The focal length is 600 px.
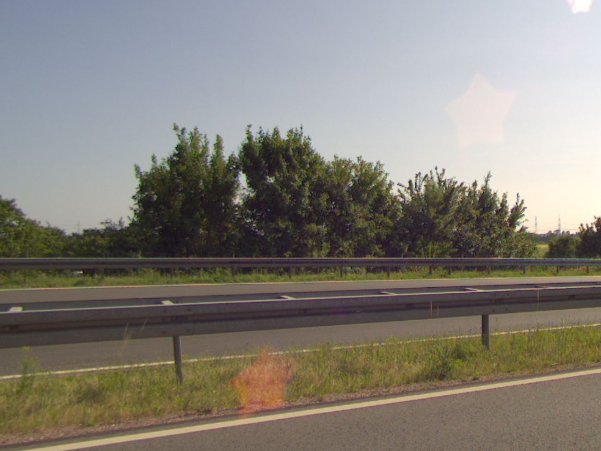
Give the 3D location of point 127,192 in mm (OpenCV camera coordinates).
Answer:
(-6497, -1222, 24623)

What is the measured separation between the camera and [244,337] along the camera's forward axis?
31.7ft

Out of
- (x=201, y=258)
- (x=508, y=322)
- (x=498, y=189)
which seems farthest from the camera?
(x=498, y=189)

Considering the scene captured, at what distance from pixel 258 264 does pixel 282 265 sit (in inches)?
40.7

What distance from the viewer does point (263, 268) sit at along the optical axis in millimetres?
23255

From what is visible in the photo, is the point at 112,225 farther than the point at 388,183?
No

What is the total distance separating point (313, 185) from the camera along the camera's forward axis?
26.3 metres

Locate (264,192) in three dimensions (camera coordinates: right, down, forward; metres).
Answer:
(-1.38, -1.25, 24.57)

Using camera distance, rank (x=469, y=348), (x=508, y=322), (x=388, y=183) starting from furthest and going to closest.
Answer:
(x=388, y=183) → (x=508, y=322) → (x=469, y=348)

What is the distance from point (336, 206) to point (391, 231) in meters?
3.83

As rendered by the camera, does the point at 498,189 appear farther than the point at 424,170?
Yes

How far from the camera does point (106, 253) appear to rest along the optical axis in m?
23.4

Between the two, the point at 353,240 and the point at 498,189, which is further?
the point at 498,189

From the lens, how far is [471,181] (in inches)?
1291

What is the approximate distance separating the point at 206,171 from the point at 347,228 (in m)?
6.51

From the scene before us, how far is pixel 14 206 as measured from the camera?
2316 centimetres

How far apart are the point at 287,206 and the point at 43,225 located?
874cm

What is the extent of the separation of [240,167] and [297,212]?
333 cm

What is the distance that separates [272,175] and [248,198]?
6.03 ft

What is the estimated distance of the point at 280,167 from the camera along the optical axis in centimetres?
2481

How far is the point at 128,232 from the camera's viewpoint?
75.2 feet

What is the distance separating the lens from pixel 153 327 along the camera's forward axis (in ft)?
19.5

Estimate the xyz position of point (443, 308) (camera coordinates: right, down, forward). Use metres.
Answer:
(1.74, 0.98, 7.16)
